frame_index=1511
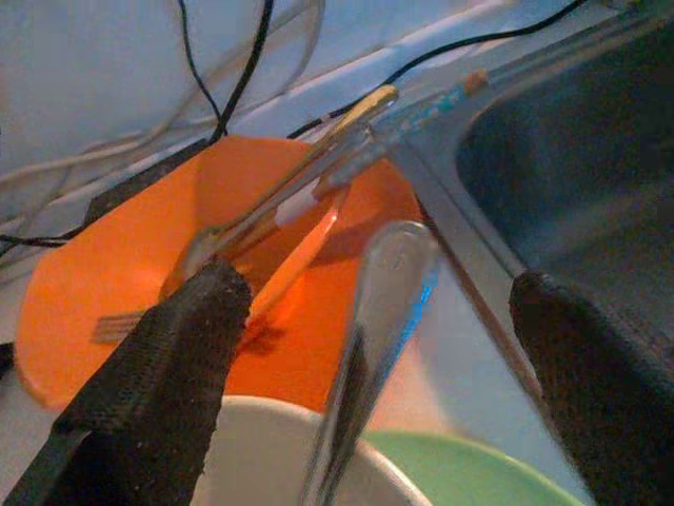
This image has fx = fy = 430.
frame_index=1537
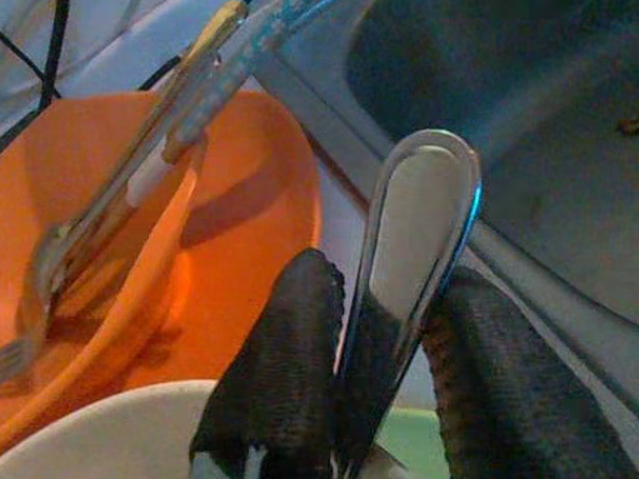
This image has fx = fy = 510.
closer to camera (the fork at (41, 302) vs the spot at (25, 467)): the spot at (25, 467)
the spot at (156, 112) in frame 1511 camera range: 396 mm
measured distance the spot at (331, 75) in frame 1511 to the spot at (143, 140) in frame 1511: 191 mm
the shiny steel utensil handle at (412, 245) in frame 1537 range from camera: 88 mm
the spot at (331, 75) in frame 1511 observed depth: 411 mm
